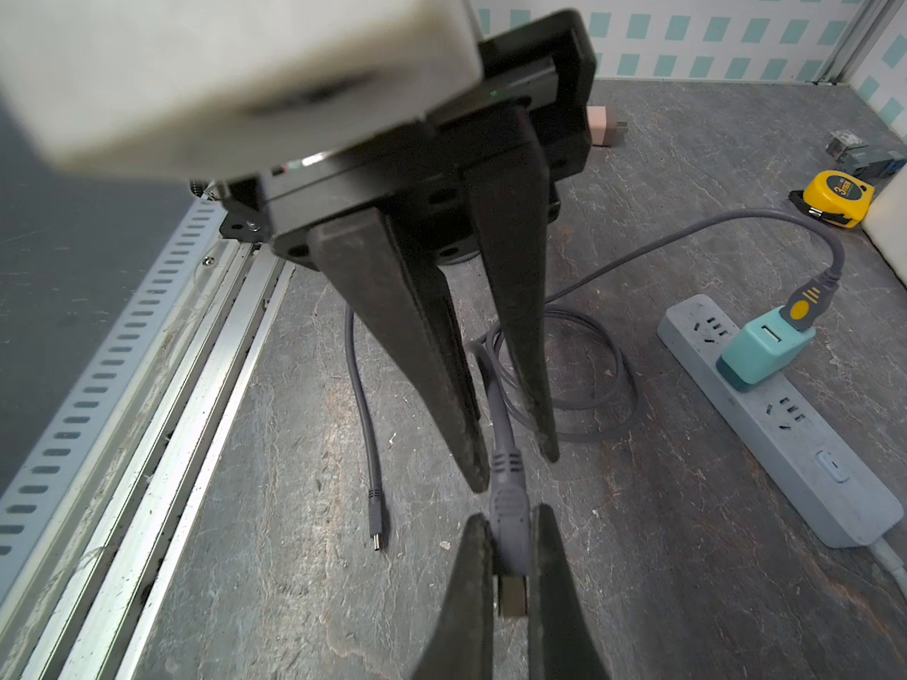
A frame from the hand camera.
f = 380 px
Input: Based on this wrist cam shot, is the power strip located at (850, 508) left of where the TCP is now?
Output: nope
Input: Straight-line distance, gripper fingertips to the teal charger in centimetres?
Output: roughly 21.6 centimeters
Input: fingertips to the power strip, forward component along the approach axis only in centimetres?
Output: roughly 9.7 centimeters
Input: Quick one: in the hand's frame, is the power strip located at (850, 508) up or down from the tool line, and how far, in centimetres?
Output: down: 10.2 centimeters
